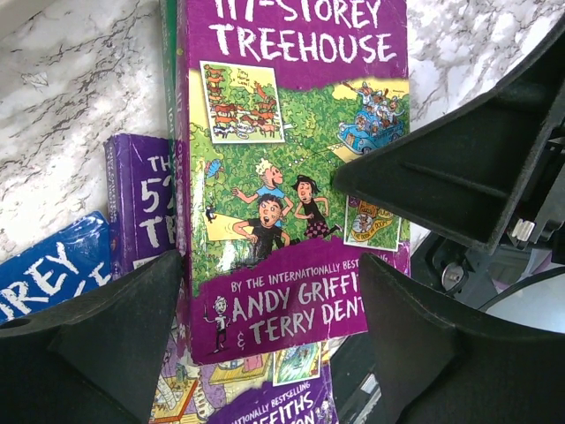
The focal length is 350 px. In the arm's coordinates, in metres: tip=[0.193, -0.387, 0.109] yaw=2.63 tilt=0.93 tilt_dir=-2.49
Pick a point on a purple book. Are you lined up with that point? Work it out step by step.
Purple book: at (138, 168)
Going straight down, the gripper lands at: (257, 255)
Offset right in the picture ≈ -0.046 m
Offset up in the picture ≈ 0.042 m
Picture right, in the arm's axes = (cos(yaw), sin(yaw)) = (cos(2.63), sin(2.63)) = (-0.872, 0.490)
Picture up, in the arm's axes = (-sin(yaw), cos(yaw)) = (-0.490, -0.872)
Move = offset right × picture right + offset up × picture up = -0.046 × (-0.872, 0.490) + 0.042 × (-0.490, -0.872) = (0.020, -0.059) m
Goal = tip + move = (0.193, -0.387) + (0.020, -0.059) = (0.213, -0.446) m
Length of the move = √(0.020² + (-0.059)²) = 0.062 m
Lined up (within 0.02 m)? 0.062 ≥ 0.02, so no
